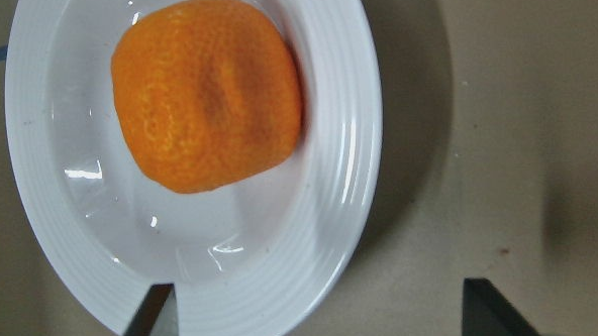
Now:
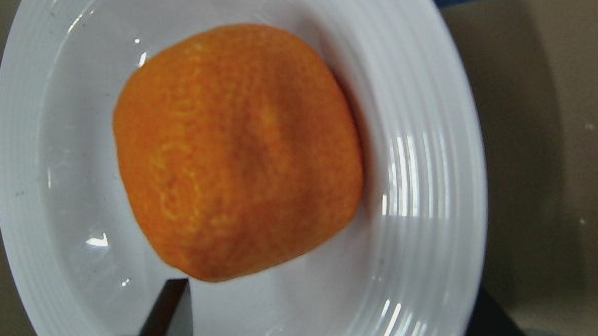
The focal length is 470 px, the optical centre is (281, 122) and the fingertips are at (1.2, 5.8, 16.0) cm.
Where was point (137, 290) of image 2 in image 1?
[123, 208]
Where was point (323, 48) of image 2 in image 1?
[279, 19]
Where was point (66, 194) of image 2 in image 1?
[67, 125]
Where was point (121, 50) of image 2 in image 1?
[119, 9]
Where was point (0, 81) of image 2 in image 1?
[14, 25]
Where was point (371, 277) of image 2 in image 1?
[300, 196]
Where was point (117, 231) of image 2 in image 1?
[109, 159]
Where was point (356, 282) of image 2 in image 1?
[289, 201]
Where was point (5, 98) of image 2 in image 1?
[18, 40]
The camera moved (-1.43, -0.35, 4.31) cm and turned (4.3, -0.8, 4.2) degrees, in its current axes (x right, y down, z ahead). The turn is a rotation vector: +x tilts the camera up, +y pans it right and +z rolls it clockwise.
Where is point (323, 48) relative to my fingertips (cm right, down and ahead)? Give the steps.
In image 1: (279, 19)
Lens distortion: small
Without the rotation = (279, 19) rotated by (-4.3, 0.8, -4.2) degrees = (279, 56)
Shift in x = 279 - 323 = -44 px
Pixels from centre = 279 - 281 = -2 px
Depth = (focal length × move right - pixels from centre × move ahead) / shift = (470 × (-1.43) - (-2) × 4.31) / (-44) = (-672.1 - (-8.62)) / (-44) = -663.48 / (-44) = 15.1 cm
Right of the camera = (x - centre x) × depth / focal length = (323 - 281) × 15.1 / 470 = 1.3 cm
Down from the camera = (y - centre y) × depth / focal length = (48 - 122) × 15.1 / 470 = -2.4 cm
From the fingertips = (right, down, depth) - fingertips = (1.3, -2.4, 15.1) - (1.2, 5.8, 16.0) = (0.1, -8.2, -0.9) cm
Would closing now pinch that exact spot? no
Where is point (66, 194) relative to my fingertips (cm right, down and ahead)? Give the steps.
In image 1: (67, 125)
Lens distortion: small
Without the rotation = (67, 125) rotated by (-4.3, 0.8, -4.2) degrees = (76, 176)
Shift in y = 176 - 194 = -18 px
Pixels from centre = 176 - 122 = 54 px
Depth = (focal length × move down - pixels from centre × move ahead) / shift = (470 × (-0.35) - 54 × 4.31) / (-18) = (-164.5 - 232.74) / (-18) = -397.24 / (-18) = 22.1 cm
Right of the camera = (x - centre x) × depth / focal length = (66 - 281) × 22.1 / 470 = -10.1 cm
Down from the camera = (y - centre y) × depth / focal length = (194 - 122) × 22.1 / 470 = 3.4 cm
From the fingertips = (right, down, depth) - fingertips = (-10.1, 3.4, 22.1) - (1.2, 5.8, 16.0) = (-11.3, -2.4, 6.1) cm
Would closing now pinch that exact spot? no
